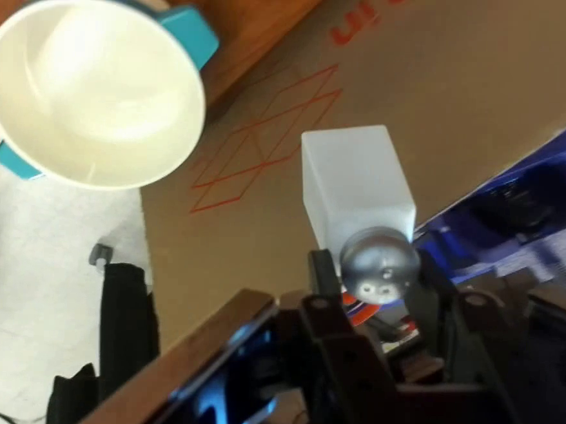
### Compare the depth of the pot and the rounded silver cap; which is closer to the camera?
the rounded silver cap

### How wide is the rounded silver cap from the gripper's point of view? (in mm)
25 millimeters

